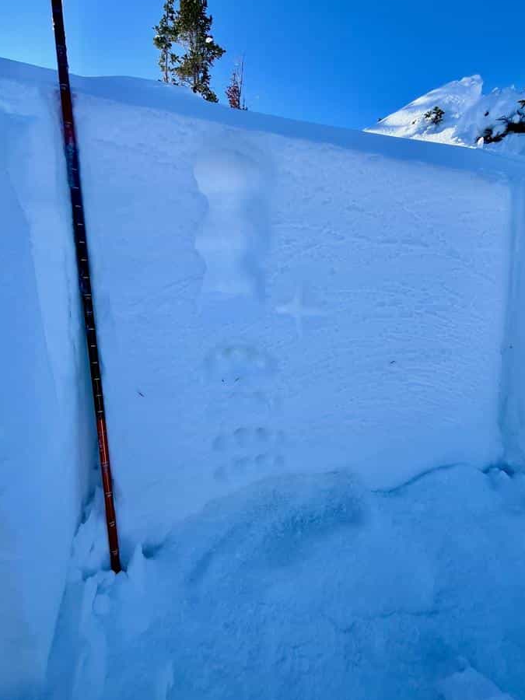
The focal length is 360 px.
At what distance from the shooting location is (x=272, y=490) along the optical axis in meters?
1.74

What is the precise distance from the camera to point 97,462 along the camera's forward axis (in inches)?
58.0

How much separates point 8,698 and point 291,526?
108 centimetres

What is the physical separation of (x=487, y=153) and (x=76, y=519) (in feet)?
8.80

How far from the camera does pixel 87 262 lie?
1.36 metres

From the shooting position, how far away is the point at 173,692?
105 centimetres

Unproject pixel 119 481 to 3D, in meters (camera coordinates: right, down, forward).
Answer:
(-0.58, 0.54, 1.46)

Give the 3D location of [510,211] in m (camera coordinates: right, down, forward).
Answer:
(1.42, -0.78, 2.06)

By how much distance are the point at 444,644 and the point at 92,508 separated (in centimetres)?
138

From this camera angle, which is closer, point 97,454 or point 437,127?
point 97,454

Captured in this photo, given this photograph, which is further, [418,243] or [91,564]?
[418,243]

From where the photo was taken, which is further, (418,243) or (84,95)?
(418,243)

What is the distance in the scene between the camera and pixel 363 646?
119 centimetres

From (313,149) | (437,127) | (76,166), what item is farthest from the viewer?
(437,127)

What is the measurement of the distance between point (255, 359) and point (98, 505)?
88 centimetres

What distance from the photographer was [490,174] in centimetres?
197

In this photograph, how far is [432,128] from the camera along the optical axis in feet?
28.3

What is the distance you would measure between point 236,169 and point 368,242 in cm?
71

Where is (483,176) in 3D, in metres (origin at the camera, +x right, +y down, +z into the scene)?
(1.19, -0.93, 1.95)

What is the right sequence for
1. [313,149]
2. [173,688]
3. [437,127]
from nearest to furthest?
[173,688]
[313,149]
[437,127]

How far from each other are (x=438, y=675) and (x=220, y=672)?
2.30 ft

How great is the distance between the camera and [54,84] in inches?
49.9

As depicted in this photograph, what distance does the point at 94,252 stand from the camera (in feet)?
4.55
